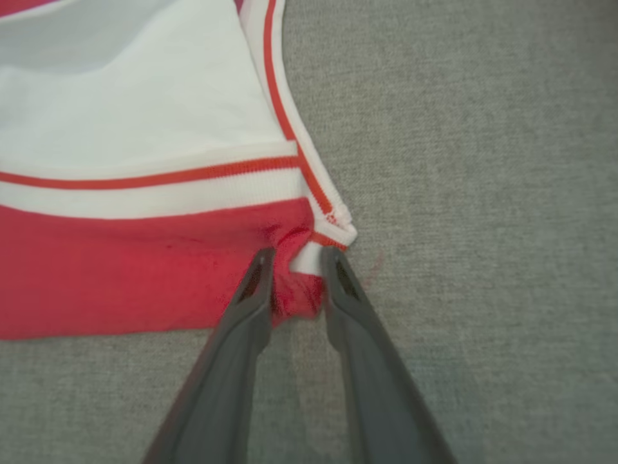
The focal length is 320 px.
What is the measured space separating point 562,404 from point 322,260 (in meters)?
0.08

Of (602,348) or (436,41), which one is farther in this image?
(436,41)

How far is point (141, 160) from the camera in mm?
113

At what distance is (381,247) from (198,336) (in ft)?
0.22

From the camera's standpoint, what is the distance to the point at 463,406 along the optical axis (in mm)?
92

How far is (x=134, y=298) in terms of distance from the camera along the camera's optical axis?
10.3cm

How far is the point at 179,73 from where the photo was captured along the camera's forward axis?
12.3cm

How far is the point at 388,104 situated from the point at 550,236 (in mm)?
70

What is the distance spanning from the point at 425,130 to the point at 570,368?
85 millimetres

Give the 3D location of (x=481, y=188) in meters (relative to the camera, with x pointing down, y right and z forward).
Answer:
(-0.014, 0.056, 0.108)

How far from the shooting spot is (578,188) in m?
0.10

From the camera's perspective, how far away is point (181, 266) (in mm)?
105

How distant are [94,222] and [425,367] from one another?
11.9 cm

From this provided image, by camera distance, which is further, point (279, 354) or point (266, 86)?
point (266, 86)

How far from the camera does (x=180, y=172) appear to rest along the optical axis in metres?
0.11

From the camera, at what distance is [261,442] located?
0.309 ft

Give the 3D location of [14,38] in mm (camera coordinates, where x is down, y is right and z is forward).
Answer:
(-82, -124, 118)

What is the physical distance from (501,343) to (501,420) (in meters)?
0.02

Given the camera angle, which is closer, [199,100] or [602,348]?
[602,348]

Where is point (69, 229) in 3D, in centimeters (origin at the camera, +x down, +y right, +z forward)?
(-0.1, -8.8, 10.8)

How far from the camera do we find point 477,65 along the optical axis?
12.3cm
